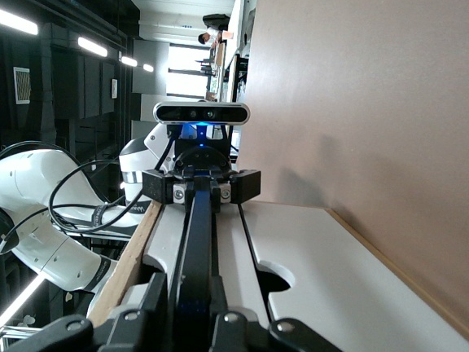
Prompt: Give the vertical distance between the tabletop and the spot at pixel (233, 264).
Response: 13 centimeters

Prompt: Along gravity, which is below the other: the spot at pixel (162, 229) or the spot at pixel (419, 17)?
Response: the spot at pixel (419, 17)

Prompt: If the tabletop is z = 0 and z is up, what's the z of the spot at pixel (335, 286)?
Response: 7 centimeters

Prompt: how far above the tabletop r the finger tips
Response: 16 centimeters

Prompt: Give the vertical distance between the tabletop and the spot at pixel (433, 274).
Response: 0 centimeters

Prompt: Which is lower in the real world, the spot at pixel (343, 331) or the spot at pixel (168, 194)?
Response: the spot at pixel (343, 331)

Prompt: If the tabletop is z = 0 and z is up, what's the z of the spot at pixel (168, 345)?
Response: 17 centimeters

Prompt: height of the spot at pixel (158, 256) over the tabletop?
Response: 18 centimeters

